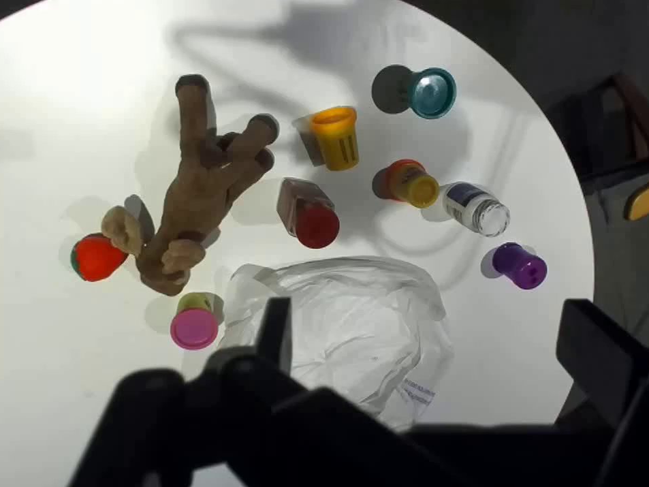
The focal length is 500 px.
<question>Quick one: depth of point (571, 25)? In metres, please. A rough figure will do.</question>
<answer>1.37 m</answer>
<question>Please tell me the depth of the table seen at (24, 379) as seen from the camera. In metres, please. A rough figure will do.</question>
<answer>0.59 m</answer>
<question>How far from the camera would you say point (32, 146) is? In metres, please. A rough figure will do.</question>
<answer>0.50 m</answer>
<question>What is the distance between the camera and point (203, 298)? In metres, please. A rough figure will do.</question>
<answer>0.59 m</answer>
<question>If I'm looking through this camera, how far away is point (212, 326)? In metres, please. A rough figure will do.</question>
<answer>0.55 m</answer>
